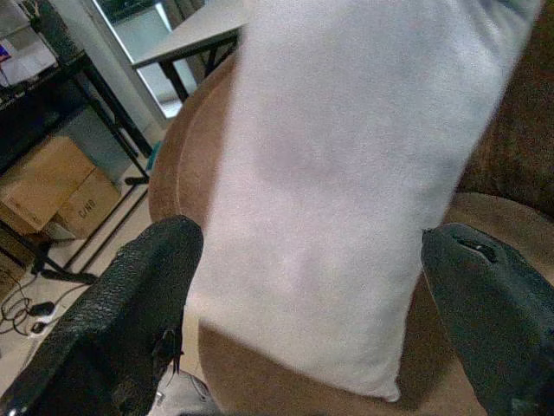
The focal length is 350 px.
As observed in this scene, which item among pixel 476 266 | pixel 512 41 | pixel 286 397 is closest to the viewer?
pixel 476 266

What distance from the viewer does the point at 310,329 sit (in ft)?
1.057

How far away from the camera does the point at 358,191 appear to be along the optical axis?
278 mm

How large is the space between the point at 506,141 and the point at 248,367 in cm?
55.0

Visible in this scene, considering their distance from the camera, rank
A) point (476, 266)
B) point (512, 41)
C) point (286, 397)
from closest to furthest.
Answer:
point (476, 266), point (512, 41), point (286, 397)

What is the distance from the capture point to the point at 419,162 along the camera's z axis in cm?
26.5

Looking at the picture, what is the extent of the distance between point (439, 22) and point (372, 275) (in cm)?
19.6

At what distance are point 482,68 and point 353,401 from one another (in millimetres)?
409

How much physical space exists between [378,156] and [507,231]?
43.0cm

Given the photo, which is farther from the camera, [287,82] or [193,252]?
[287,82]

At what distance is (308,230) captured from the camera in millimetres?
296

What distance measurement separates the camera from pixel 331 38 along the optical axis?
263 millimetres

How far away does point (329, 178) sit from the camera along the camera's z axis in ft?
0.925

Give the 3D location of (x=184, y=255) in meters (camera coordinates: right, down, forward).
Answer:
(-0.024, 0.012, 0.088)

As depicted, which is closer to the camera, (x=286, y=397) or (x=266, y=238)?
(x=266, y=238)

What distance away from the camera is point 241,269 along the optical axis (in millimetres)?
323

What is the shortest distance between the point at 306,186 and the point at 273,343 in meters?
0.154

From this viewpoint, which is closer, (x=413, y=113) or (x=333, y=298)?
(x=413, y=113)

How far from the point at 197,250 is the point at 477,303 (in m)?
0.072

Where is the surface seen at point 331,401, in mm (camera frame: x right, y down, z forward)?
(68, 258, 468)

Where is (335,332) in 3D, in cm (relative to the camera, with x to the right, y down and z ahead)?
(5.0, 11.3, 32.0)

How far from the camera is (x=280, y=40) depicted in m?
0.279

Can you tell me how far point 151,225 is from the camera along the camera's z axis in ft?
0.289
